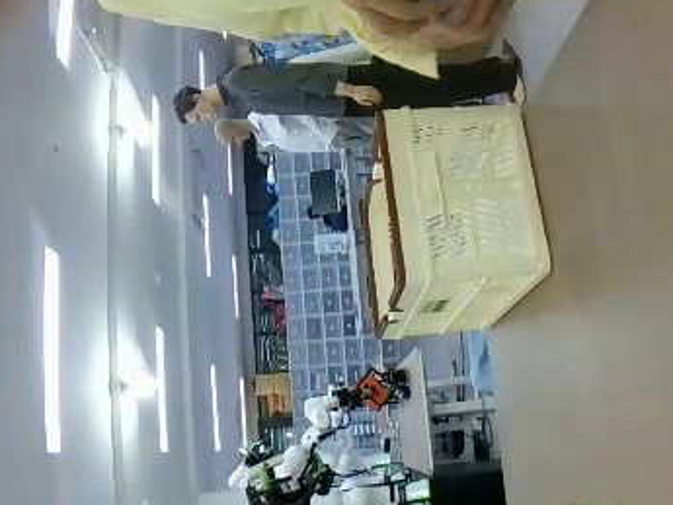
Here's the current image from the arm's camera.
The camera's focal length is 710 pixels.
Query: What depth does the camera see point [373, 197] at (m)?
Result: Maybe 1.26 m.
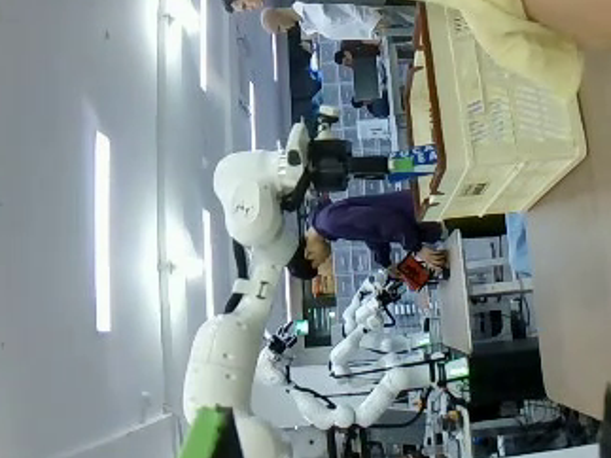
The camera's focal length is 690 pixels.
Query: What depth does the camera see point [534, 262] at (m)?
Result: Maybe 1.19 m.
